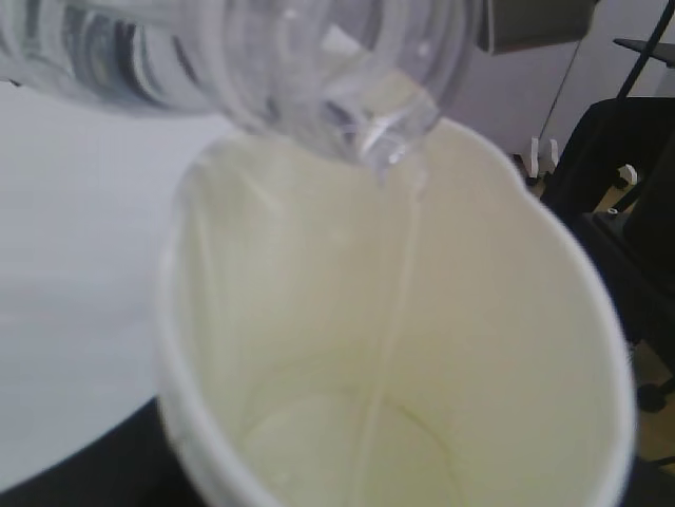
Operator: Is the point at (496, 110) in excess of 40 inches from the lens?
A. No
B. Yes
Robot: B. Yes
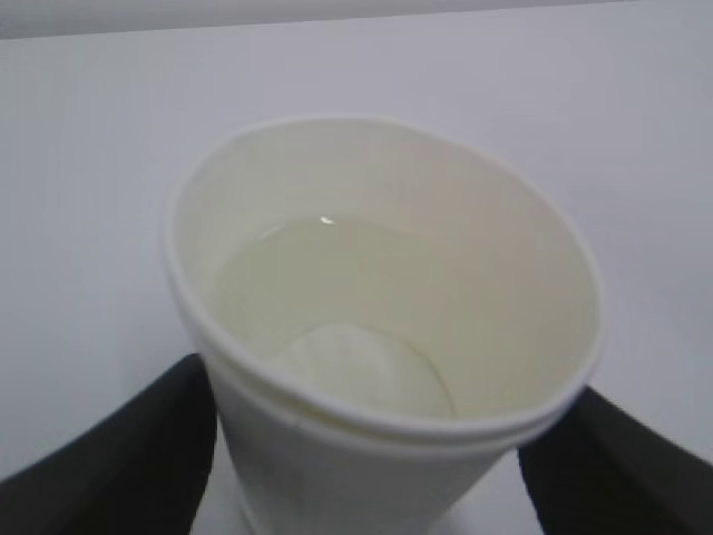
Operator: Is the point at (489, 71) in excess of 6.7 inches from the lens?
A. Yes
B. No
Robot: A. Yes
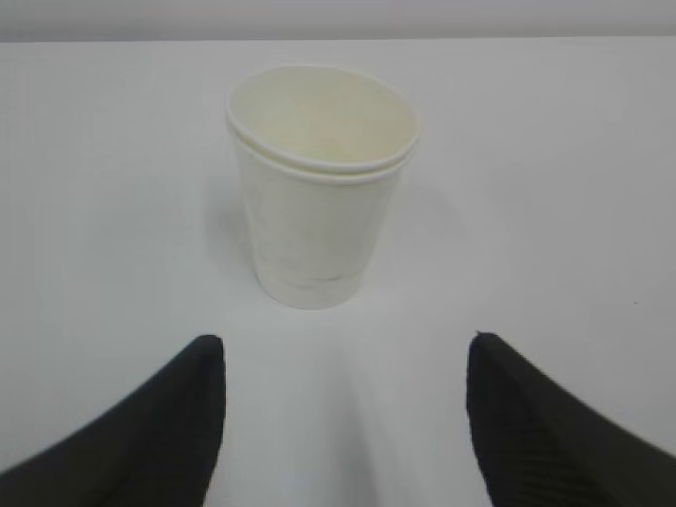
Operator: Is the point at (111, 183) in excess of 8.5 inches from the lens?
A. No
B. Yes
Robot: B. Yes
